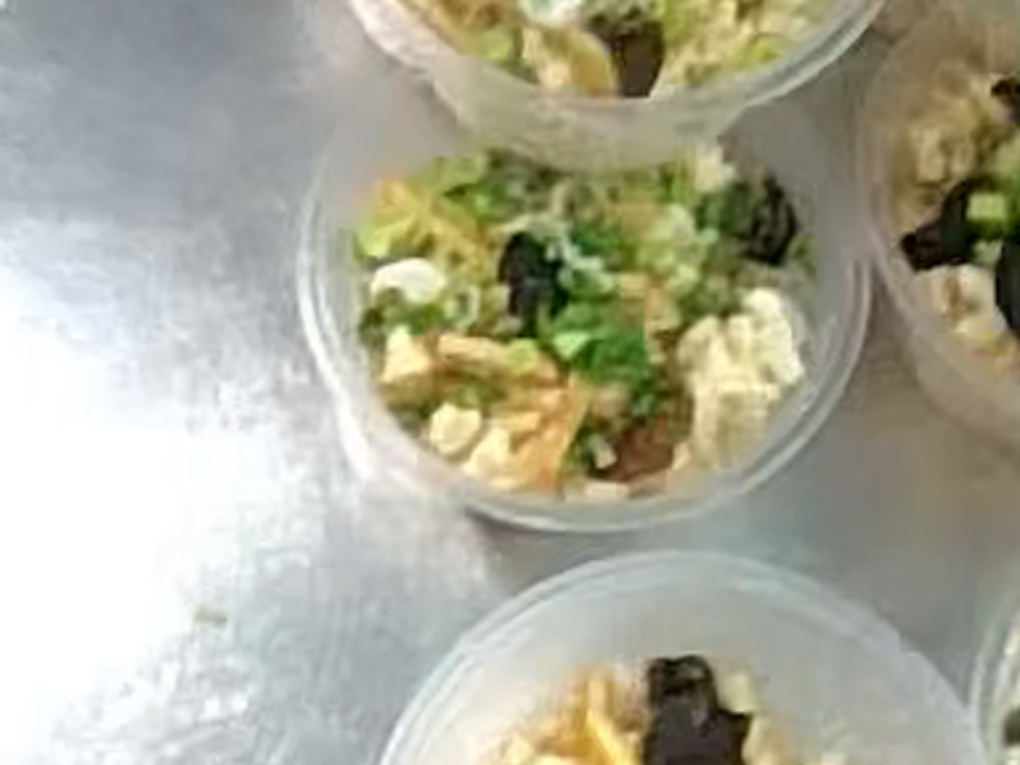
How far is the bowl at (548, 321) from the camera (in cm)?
61.9
